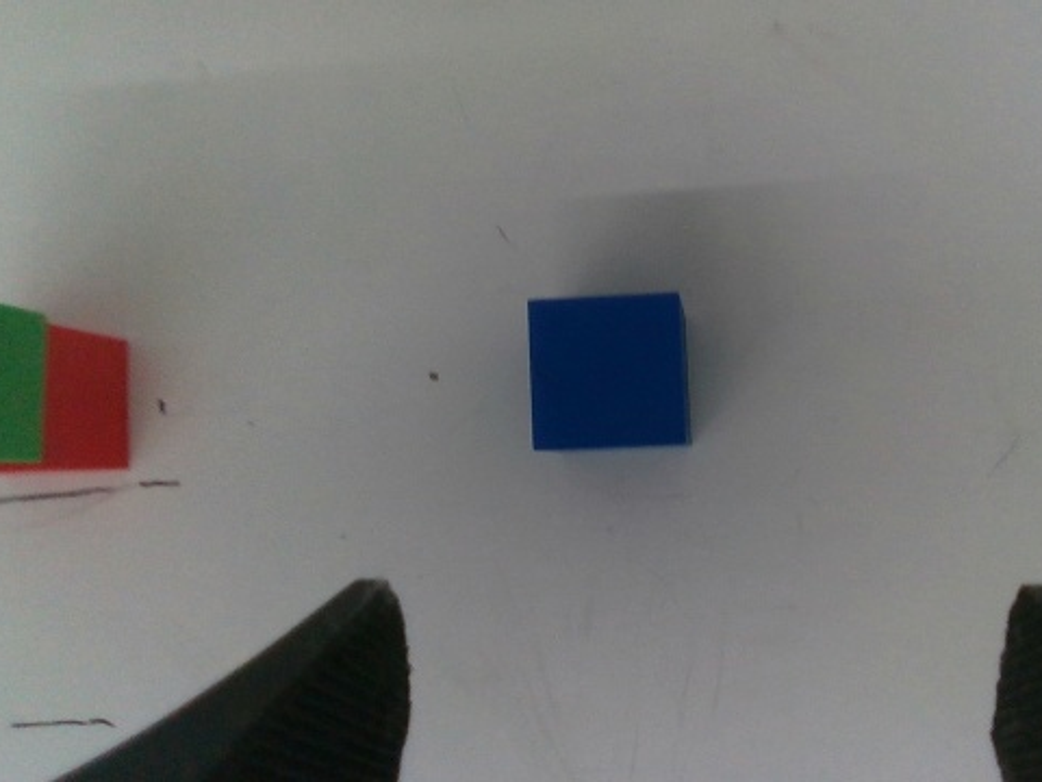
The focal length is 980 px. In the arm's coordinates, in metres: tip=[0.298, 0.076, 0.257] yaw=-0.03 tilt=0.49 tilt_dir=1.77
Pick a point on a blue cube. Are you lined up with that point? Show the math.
Blue cube: pixel (608, 339)
Going straight down, the gripper lands at: (748, 555)
Offset right in the image: about -0.043 m
Offset up in the image: about 0.070 m
Image right, in the arm's axes = (cos(yaw), sin(yaw)) = (cos(-0.03), sin(-0.03)) = (1.000, -0.030)
Image up, in the arm's axes = (-sin(yaw), cos(yaw)) = (0.030, 1.000)
Move = offset right * image right + offset up * image up = -0.043 * (1.000, -0.030) + 0.070 * (0.030, 1.000) = (-0.041, 0.071) m
Goal = tip + move = (0.298, 0.076) + (-0.041, 0.071) = (0.257, 0.147) m
Length of the move = sqrt((-0.041)^2 + 0.071^2) = 0.082 m
Lined up (within 0.02 m)? 0.082 >= 0.02, so no
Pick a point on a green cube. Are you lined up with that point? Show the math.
Green cube: pixel (1, 333)
Going straight down, the gripper lands at: (748, 555)
Offset right in the image: about -0.226 m
Offset up in the image: about 0.068 m
Image right, in the arm's axes = (cos(yaw), sin(yaw)) = (cos(-0.03), sin(-0.03)) = (1.000, -0.030)
Image up, in the arm's axes = (-sin(yaw), cos(yaw)) = (0.030, 1.000)
Move = offset right * image right + offset up * image up = -0.226 * (1.000, -0.030) + 0.068 * (0.030, 1.000) = (-0.224, 0.075) m
Goal = tip + move = (0.298, 0.076) + (-0.224, 0.075) = (0.074, 0.151) m
Length of the move = sqrt((-0.224)^2 + 0.075^2) = 0.236 m
Lined up (within 0.02 m)? 0.236 >= 0.02, so no
